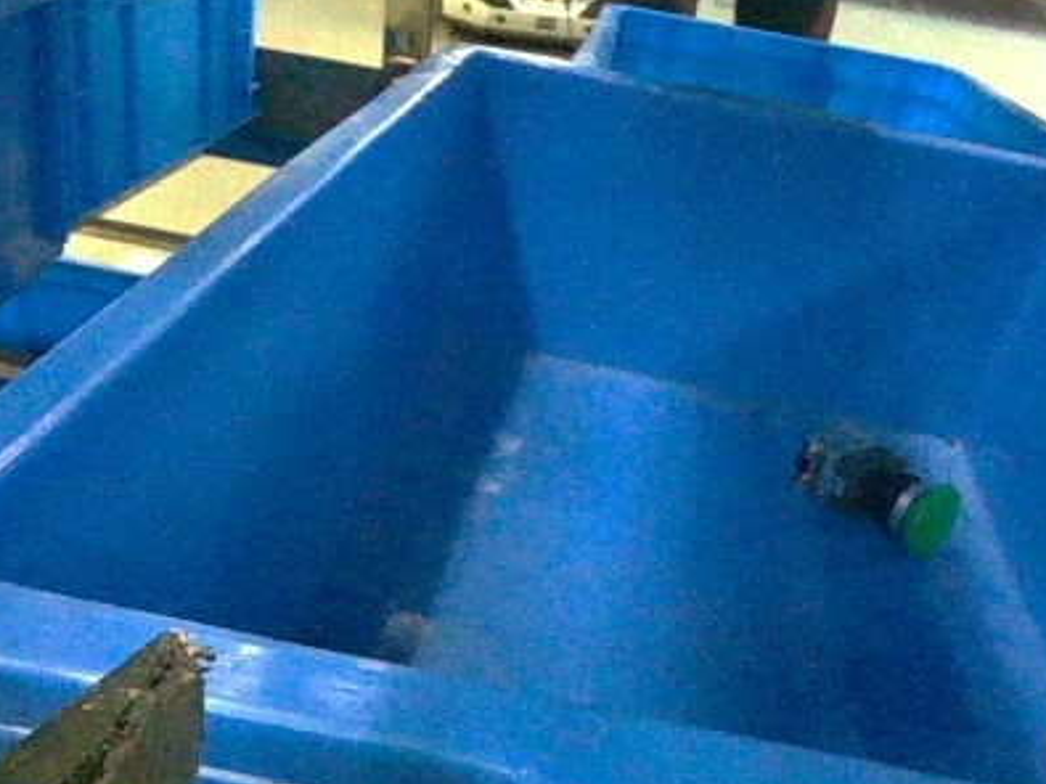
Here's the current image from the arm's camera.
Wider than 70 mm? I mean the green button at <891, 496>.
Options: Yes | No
No
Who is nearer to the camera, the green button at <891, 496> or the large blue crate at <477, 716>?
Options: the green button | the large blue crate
the large blue crate
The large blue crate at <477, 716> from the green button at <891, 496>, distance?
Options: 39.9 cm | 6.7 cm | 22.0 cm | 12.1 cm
39.9 cm
